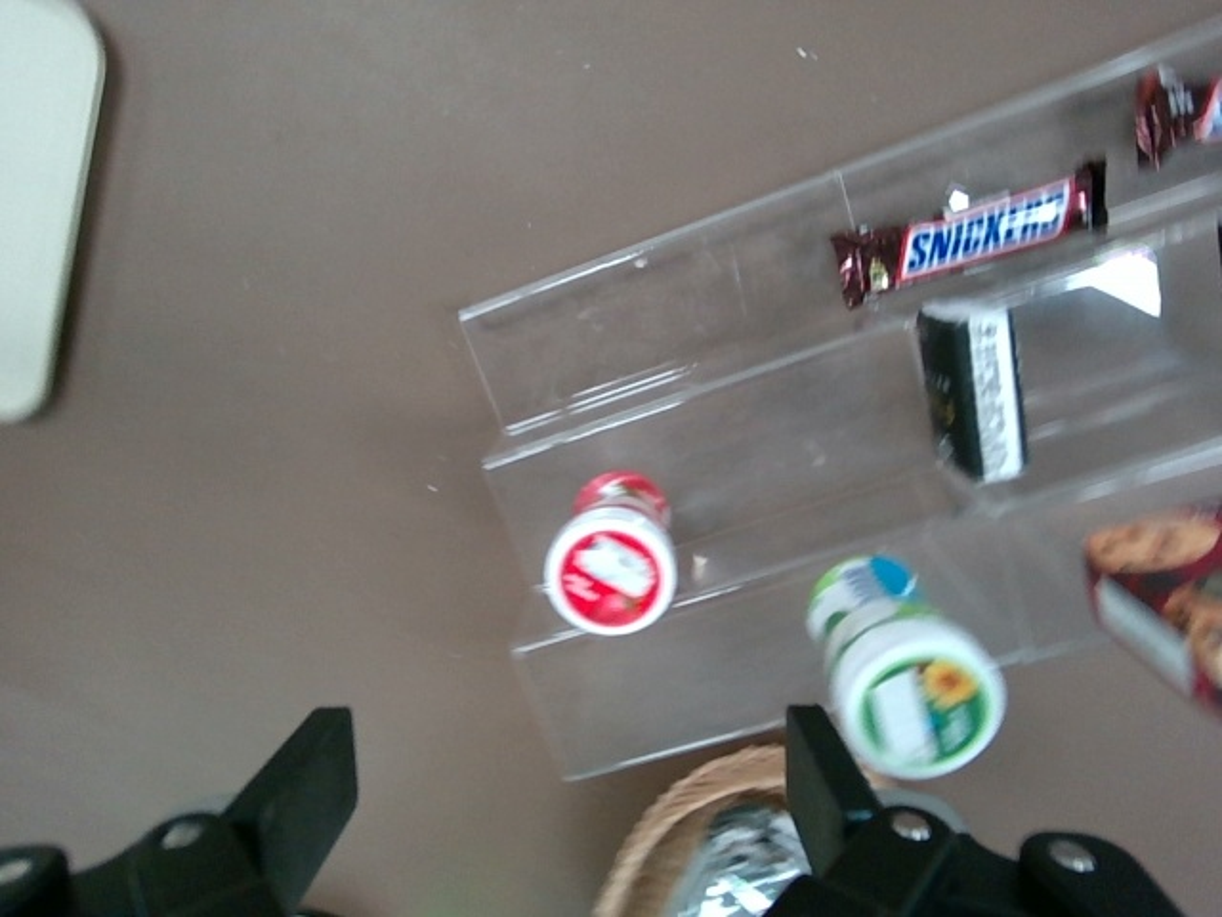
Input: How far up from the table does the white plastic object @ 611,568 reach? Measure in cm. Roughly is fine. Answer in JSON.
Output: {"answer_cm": 17}
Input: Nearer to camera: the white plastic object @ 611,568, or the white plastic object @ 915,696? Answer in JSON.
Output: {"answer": "white plastic object @ 915,696"}
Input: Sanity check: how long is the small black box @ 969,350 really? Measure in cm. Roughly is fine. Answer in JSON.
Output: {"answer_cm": 8}
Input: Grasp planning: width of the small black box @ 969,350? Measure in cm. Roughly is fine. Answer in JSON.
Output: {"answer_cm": 4}
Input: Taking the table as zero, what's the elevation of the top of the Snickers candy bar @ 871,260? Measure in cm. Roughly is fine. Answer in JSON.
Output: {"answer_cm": 5}
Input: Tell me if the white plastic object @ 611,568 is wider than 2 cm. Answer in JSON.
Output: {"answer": true}
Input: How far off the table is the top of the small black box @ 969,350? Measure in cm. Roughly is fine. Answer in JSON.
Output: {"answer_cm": 14}
